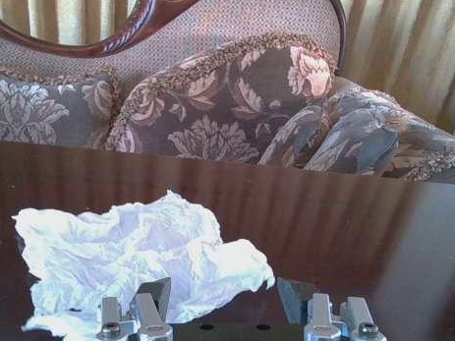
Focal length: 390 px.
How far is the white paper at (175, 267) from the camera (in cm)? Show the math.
Actual size ~ 14.7 cm
Opposite edges: (33, 285), (264, 256)
Size in the image = sqrt((264 - 33)**2 + (285 - 256)**2) = 233 px
Depth = focal length * actual size / size in the image = 390 * 14.7 / 233 = 24.6 cm
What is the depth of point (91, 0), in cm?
183.9
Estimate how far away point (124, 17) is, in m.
1.885
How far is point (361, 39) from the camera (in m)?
2.046
